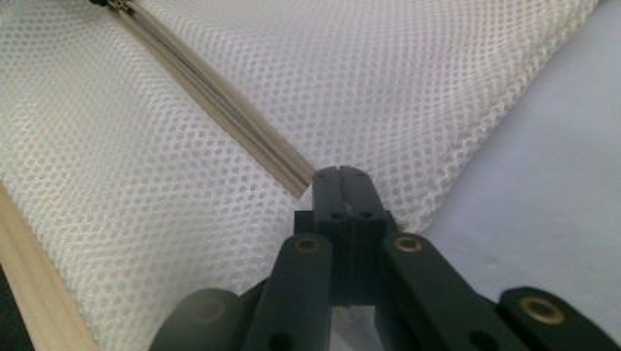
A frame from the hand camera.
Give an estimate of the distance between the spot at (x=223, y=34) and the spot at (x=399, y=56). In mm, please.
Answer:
Approximately 79 mm.
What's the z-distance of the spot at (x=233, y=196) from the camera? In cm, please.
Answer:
The depth is 9.8 cm.
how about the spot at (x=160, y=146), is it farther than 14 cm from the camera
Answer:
no
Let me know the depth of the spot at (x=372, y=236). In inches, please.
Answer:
It's about 2.9 in away.
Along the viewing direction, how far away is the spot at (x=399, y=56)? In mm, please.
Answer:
That's 130 mm.
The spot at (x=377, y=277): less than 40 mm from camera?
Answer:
no
